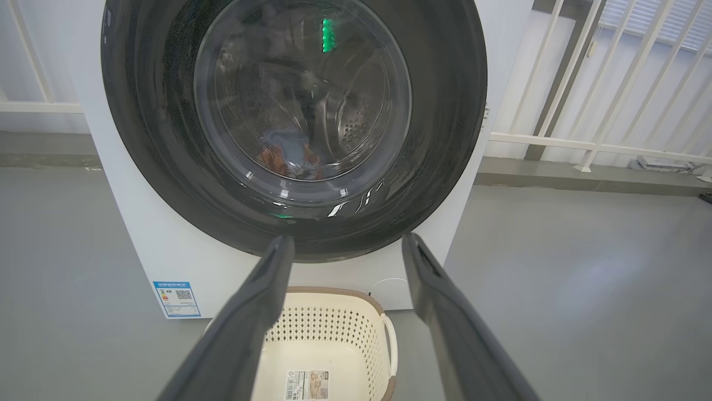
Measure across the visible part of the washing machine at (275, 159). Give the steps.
Actual size ≈ 56.1 cm
Opposite edges: (100, 159), (480, 159)
Apparent size = 480 − 100 = 380 px
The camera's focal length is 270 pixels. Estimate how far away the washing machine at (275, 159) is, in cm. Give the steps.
Depth = focal length × actual size / apparent size = 270 × 56.1 / 380 = 39.9 cm
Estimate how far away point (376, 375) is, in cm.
45.2
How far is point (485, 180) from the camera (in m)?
1.336
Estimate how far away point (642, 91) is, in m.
1.155
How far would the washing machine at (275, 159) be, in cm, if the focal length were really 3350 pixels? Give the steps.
Depth = focal length × actual size / apparent size = 3350 × 56.1 / 380 = 494.6 cm
